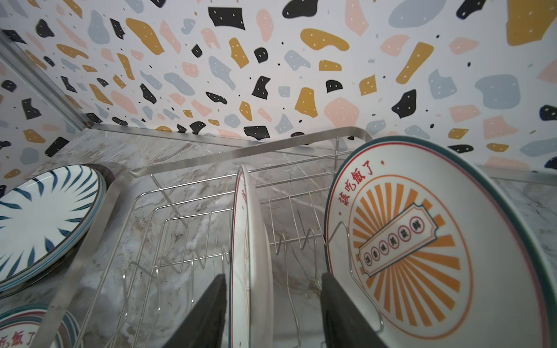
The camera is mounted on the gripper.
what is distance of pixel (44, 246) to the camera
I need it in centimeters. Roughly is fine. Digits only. 29
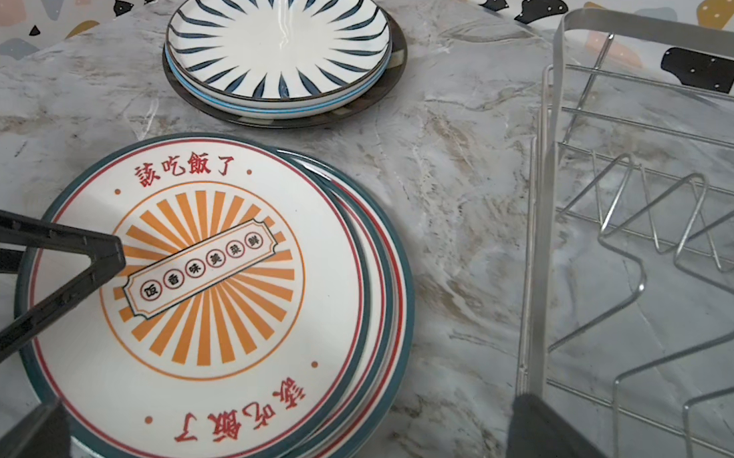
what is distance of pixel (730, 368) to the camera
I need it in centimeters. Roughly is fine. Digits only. 30
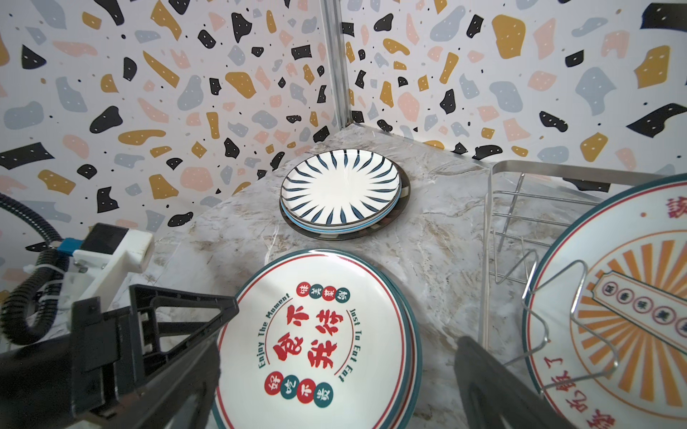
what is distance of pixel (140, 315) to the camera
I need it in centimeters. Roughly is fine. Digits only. 17
